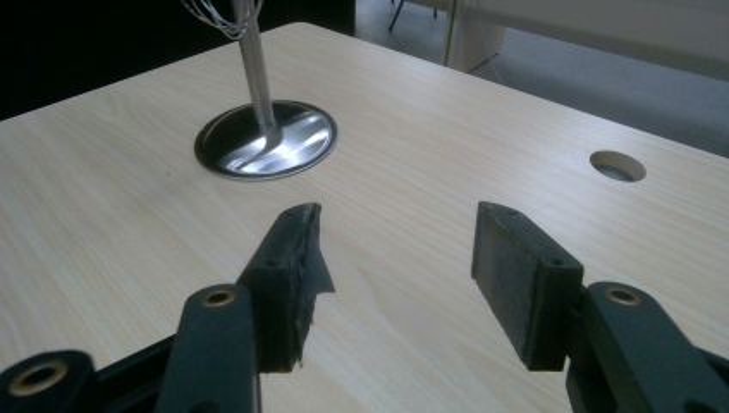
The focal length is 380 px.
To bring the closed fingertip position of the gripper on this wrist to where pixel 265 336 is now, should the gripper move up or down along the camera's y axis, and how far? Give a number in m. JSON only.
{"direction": "down", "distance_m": 0.018}

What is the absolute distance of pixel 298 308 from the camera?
0.243 ft

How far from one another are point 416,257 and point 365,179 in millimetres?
98

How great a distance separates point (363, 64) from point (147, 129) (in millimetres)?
288

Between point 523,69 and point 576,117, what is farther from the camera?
point 523,69

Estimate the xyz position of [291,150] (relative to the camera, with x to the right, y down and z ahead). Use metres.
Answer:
(-0.072, -0.055, 0.370)

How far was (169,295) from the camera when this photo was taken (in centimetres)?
25.8

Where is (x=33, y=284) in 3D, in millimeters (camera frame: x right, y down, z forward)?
(-235, 56, 264)

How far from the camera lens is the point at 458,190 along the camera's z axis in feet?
1.103

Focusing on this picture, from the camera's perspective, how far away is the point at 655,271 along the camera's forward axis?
0.274 metres

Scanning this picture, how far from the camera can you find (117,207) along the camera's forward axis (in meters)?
0.320

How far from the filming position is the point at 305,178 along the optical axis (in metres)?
0.348

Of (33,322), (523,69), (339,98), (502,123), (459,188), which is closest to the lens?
(33,322)

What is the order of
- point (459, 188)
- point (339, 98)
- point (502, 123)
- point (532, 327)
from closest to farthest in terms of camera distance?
point (532, 327), point (459, 188), point (502, 123), point (339, 98)

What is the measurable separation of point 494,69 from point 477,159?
1.839 metres

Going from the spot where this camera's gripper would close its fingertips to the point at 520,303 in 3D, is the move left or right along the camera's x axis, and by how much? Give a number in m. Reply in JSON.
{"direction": "right", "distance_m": 0.023}

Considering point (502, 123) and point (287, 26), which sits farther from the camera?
point (287, 26)

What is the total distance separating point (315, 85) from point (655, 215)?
0.387 m

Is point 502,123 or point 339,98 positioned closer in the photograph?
point 502,123

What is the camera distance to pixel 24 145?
1.257ft

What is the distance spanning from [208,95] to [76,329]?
0.309 metres

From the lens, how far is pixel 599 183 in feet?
1.128

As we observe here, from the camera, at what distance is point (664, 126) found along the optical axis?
1609 millimetres

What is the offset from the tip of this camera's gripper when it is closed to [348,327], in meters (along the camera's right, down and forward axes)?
(-0.019, 0.072, 0.128)

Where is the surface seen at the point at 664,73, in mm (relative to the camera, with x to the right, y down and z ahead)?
(1596, -706, 1969)

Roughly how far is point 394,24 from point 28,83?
6.680 ft

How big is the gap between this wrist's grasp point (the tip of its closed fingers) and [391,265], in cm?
16.8
